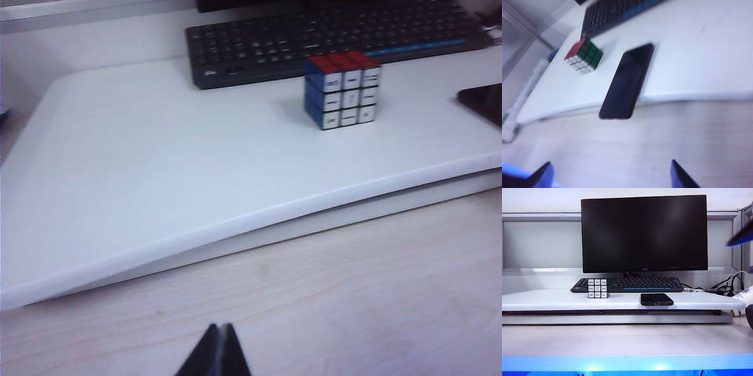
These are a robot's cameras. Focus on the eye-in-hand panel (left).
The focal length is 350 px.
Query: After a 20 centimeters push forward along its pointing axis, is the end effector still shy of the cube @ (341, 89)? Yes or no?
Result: Yes
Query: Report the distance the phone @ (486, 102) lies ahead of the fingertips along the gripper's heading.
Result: 29.2 centimeters
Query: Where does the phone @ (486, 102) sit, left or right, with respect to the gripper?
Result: Right
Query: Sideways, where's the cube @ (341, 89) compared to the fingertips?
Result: 8.5 centimeters right
